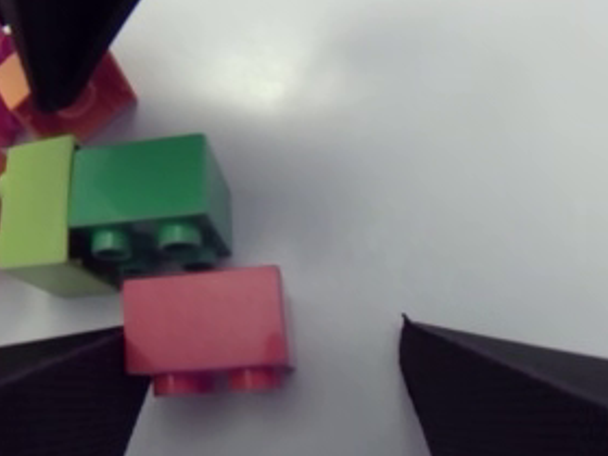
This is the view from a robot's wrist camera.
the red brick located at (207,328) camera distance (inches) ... 3.5
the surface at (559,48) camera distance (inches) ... 5.7
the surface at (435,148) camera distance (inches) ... 5.3
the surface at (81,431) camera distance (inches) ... 2.7
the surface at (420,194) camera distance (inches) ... 5.1
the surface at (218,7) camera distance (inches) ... 6.1
